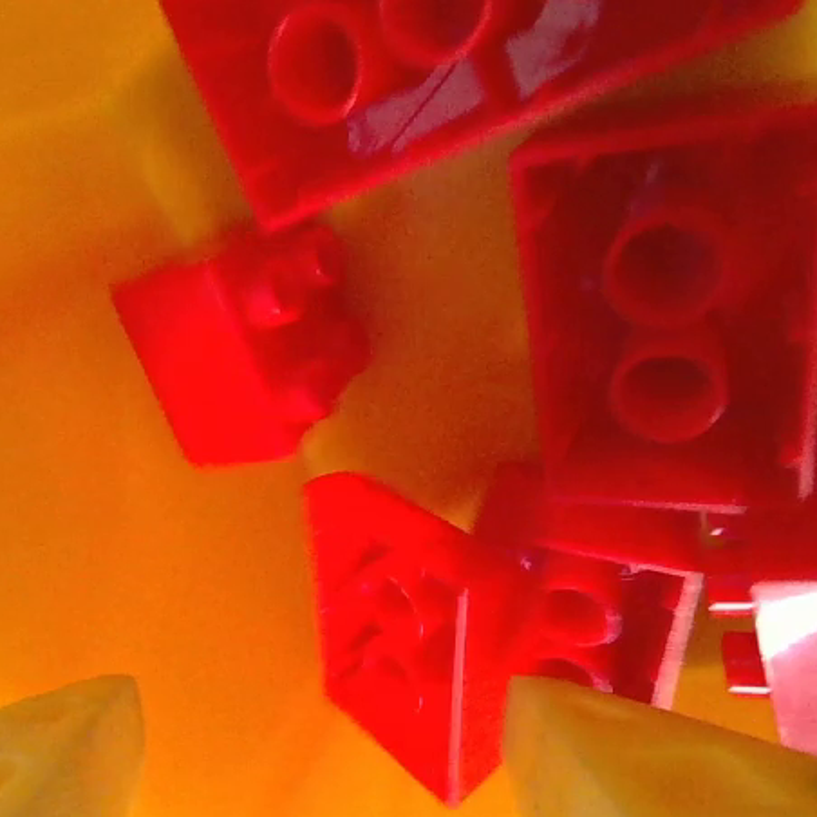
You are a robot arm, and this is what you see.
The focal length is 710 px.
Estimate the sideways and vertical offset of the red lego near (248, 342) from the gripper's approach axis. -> left: 1.1 centimetres, then up: 4.0 centimetres
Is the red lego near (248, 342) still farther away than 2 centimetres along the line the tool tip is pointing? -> yes
